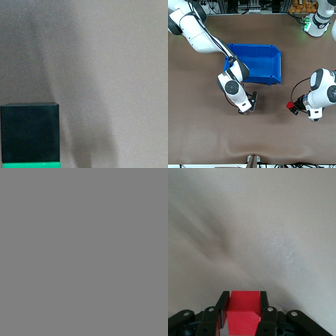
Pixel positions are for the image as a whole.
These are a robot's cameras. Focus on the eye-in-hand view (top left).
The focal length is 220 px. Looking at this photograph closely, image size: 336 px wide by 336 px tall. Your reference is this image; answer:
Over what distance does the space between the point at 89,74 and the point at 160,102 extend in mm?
59

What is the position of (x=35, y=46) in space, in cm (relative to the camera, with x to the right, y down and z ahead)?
(-3.6, -2.8, 16.6)

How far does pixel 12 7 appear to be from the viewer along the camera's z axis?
6.54 inches

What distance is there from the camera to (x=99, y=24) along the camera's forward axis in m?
0.177

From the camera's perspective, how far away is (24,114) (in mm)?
122

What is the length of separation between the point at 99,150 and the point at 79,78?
2.21 inches

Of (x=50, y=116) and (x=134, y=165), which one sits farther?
(x=134, y=165)

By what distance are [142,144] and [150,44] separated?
7.6 cm

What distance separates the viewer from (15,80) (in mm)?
161

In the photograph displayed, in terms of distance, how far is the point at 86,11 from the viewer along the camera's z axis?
17.6 cm

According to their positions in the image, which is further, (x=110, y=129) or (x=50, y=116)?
(x=110, y=129)

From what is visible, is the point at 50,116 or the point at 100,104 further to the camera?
the point at 100,104

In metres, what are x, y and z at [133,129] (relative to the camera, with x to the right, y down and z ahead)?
(0.037, 0.035, 0.174)

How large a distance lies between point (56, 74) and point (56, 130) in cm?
5.4

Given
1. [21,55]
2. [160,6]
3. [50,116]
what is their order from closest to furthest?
[50,116] < [21,55] < [160,6]

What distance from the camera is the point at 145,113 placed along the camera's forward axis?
177 millimetres

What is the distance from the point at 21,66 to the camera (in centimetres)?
16.3

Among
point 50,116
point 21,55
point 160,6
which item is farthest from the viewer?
point 160,6

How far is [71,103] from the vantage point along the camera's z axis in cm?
16.7

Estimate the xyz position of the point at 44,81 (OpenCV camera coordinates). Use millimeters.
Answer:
(-30, -2, 165)

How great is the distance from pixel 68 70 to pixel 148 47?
2.51 inches

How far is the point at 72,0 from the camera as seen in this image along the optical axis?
0.574ft
